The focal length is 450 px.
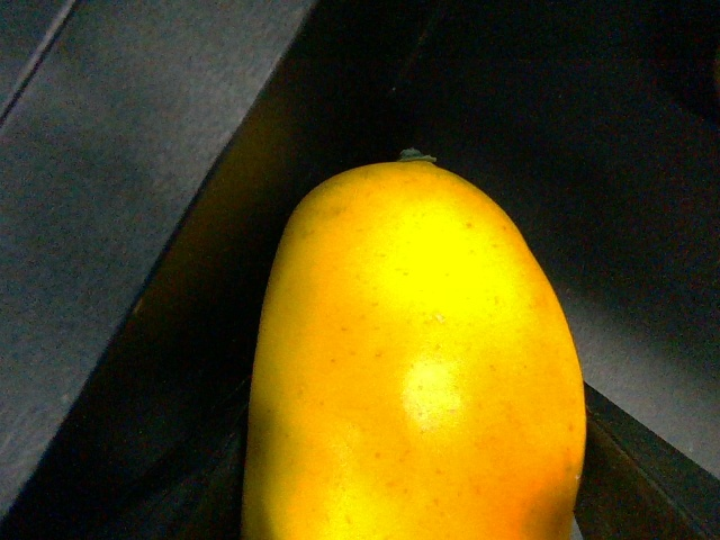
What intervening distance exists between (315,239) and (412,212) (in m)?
0.016

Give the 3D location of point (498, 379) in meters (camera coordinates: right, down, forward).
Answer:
(0.021, 0.016, 0.067)

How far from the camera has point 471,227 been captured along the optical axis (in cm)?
7.3

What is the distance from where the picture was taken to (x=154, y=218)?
0.068 meters

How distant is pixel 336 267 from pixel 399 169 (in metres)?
0.023

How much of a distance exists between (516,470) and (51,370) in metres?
0.070

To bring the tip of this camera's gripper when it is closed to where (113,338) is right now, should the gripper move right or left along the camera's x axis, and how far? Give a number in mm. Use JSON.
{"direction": "left", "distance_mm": 45}

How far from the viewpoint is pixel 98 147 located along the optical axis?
0.229 feet

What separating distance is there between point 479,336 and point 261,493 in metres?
0.041

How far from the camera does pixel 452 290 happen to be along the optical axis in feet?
0.223

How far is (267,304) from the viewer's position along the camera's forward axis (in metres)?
0.079

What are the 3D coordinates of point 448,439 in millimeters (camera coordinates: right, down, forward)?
(12, 23, 63)

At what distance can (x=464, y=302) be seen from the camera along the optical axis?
0.068m

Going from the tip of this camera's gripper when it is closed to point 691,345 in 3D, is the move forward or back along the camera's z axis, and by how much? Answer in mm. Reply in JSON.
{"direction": "forward", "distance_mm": 31}

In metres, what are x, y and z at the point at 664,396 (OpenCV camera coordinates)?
(0.089, 0.036, 0.130)

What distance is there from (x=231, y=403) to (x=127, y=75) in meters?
0.057

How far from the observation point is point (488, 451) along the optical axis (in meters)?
0.064

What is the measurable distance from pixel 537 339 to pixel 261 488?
4.9cm

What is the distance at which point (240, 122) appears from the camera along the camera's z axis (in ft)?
0.224

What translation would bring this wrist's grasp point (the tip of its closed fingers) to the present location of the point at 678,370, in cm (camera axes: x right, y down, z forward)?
(8.6, 0.6, 3.0)

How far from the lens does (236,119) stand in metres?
0.068

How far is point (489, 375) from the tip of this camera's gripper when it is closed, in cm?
3.7
